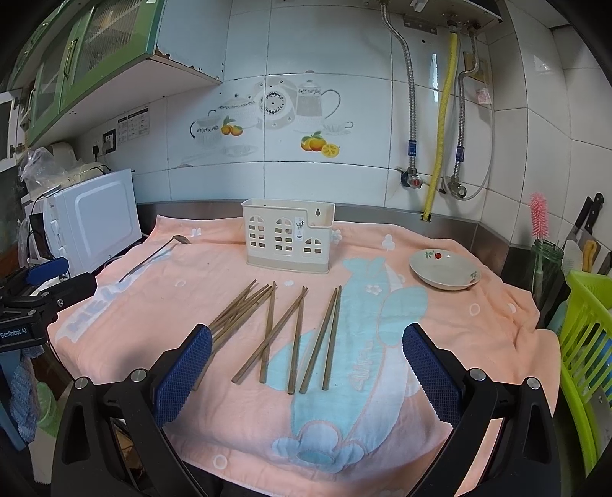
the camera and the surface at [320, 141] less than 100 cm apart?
yes
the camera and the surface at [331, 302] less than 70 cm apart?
yes
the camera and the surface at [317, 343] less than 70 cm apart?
yes
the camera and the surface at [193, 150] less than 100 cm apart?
yes
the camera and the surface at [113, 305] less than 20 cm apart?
no
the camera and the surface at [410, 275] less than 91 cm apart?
yes
